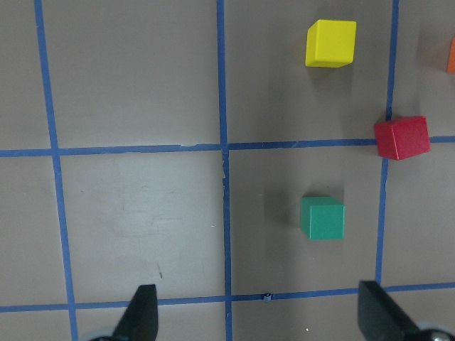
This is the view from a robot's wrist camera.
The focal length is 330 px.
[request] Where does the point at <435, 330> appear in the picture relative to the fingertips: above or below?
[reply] Below
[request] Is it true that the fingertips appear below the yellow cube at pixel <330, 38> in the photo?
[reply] Yes
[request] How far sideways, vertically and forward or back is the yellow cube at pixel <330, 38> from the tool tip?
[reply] Right: 116 mm, then up: 198 mm, then forward: 277 mm
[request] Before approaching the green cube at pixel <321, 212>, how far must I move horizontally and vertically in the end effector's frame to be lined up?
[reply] Right: 116 mm, then down: 31 mm
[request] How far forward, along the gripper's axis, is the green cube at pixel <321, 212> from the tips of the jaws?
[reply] Approx. 296 mm
